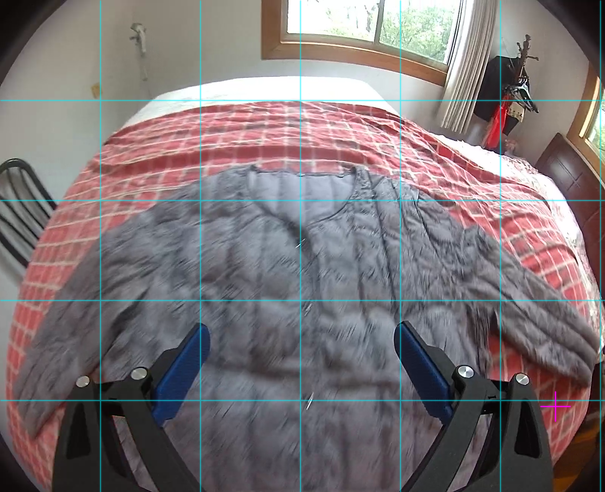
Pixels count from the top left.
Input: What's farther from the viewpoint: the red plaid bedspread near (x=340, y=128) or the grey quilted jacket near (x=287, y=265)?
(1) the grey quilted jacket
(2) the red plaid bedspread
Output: (2) the red plaid bedspread
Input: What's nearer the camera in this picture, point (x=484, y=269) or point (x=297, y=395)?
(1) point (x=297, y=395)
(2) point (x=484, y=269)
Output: (1) point (x=297, y=395)
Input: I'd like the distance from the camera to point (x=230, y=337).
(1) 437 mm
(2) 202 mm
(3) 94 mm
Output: (2) 202 mm
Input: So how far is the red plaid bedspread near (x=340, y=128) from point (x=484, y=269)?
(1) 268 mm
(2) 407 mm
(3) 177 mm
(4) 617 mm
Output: (2) 407 mm
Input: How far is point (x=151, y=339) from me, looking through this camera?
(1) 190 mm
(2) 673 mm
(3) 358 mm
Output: (1) 190 mm
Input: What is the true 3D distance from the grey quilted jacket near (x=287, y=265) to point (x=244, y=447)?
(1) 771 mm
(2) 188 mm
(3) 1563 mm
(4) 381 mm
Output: (2) 188 mm
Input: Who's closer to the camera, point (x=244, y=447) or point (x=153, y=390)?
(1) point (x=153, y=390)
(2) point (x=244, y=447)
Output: (1) point (x=153, y=390)
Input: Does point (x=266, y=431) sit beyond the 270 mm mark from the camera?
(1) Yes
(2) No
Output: (2) No
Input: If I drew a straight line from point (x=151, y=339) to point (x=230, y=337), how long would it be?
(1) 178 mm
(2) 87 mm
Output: (2) 87 mm
